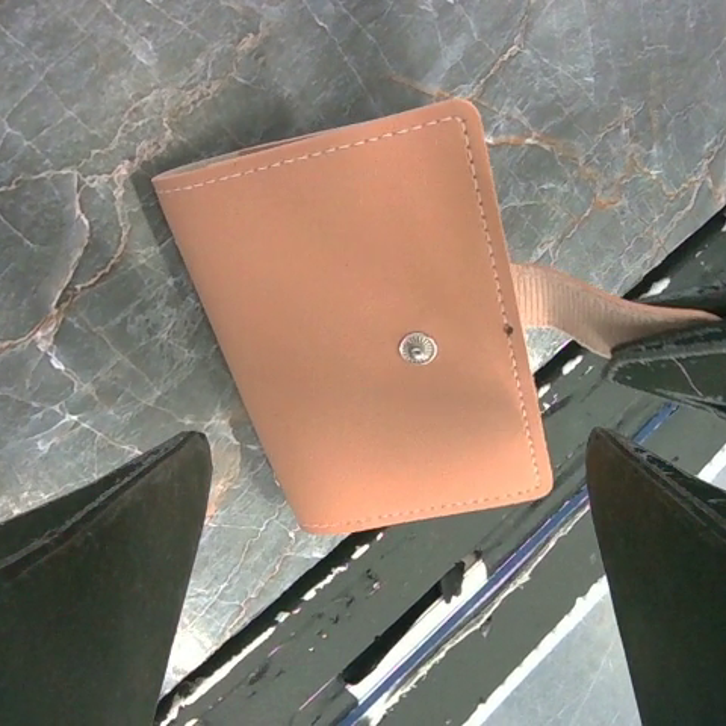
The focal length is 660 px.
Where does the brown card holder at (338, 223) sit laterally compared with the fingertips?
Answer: left by 1.2 centimeters
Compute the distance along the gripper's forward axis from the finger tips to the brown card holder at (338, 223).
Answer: 3.2 centimeters
